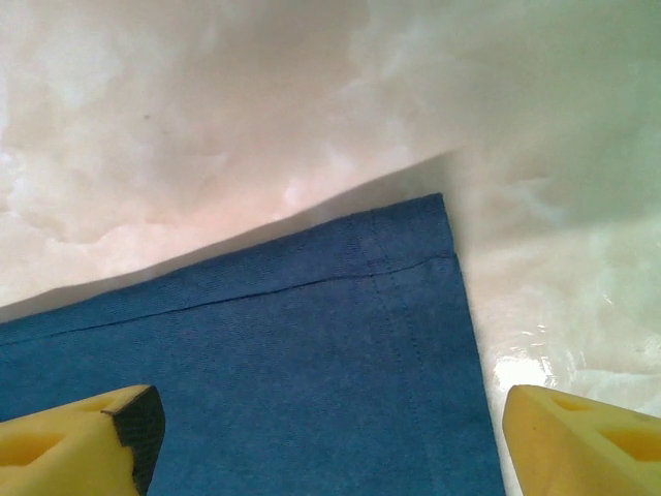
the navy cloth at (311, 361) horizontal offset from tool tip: Left 0.7 centimeters.
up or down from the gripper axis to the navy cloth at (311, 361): Down.
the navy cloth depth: 14.2 centimeters.
